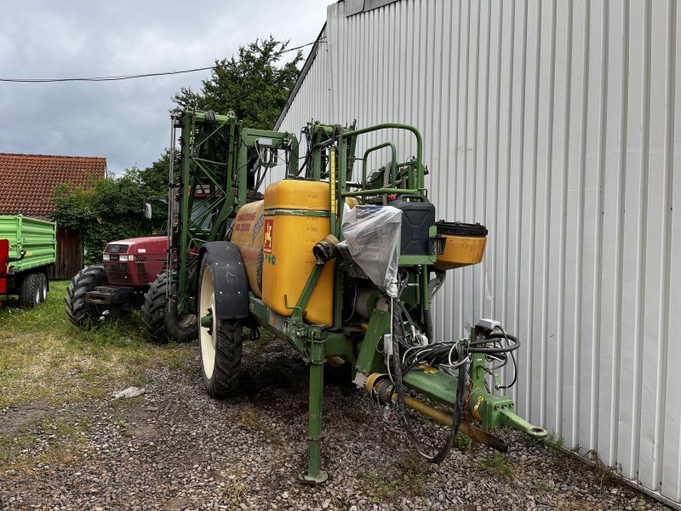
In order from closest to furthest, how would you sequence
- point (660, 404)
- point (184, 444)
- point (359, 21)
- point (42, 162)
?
point (660, 404), point (184, 444), point (359, 21), point (42, 162)

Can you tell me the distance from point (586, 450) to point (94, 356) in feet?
18.1

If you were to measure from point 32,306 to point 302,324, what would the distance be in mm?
8664

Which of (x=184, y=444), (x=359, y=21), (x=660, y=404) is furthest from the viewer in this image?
(x=359, y=21)

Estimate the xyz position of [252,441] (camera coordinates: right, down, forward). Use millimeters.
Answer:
(-681, 1437, 3732)

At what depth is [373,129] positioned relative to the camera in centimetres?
299

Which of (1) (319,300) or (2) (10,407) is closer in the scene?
(1) (319,300)

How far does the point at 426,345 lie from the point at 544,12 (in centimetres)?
289

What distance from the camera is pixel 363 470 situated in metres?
3.24

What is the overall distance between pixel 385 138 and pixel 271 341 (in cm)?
324

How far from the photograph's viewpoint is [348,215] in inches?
118

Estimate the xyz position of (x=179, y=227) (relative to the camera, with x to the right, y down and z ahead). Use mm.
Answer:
(-1898, -326, 5684)

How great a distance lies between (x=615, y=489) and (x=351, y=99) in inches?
239

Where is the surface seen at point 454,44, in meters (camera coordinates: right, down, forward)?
(1.17, -2.16, 4.96)

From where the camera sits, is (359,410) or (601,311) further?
(359,410)

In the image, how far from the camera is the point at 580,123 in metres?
3.52

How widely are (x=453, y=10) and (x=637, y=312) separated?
352 cm

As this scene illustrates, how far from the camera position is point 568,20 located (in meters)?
3.64

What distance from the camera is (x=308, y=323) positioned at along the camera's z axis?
3.35 meters

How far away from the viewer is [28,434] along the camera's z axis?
3754mm

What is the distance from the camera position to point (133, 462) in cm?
337

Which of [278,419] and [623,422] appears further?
[278,419]

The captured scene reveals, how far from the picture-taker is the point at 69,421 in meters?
4.05
